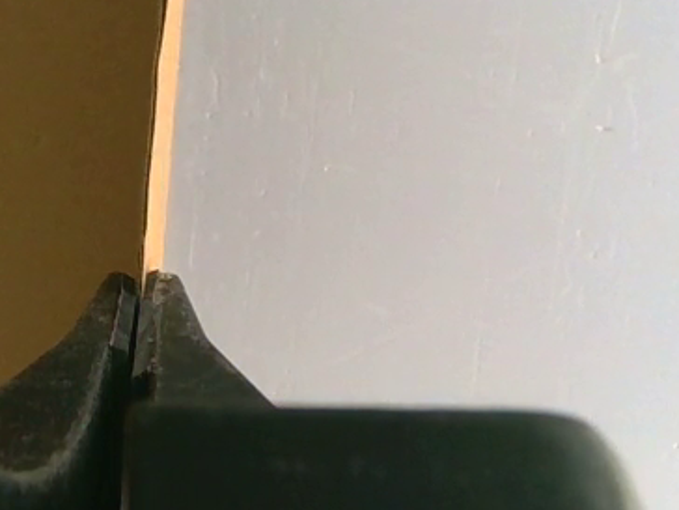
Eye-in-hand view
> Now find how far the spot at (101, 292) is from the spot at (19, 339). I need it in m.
0.073m
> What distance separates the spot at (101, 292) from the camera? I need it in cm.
12.5cm
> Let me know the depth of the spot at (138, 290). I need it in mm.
129mm
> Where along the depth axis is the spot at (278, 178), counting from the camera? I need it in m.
0.554m
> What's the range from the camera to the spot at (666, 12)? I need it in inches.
19.3in
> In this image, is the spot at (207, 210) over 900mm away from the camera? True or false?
False
